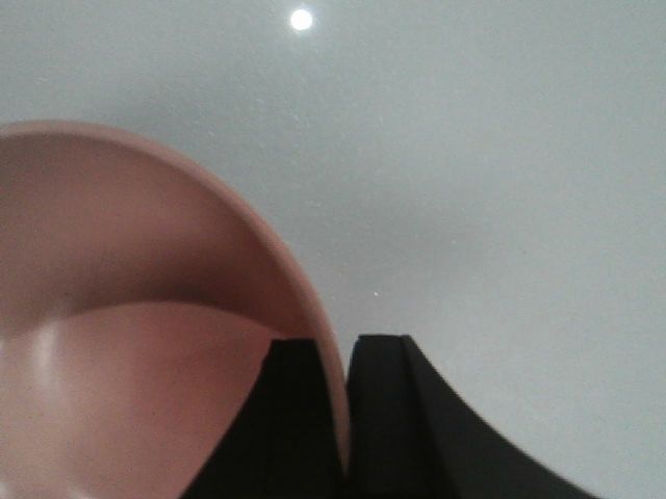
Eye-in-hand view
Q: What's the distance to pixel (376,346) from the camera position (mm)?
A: 109 millimetres
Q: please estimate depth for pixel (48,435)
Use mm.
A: 145 millimetres
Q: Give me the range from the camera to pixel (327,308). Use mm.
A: 220 millimetres
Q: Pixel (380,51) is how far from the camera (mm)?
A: 237 millimetres
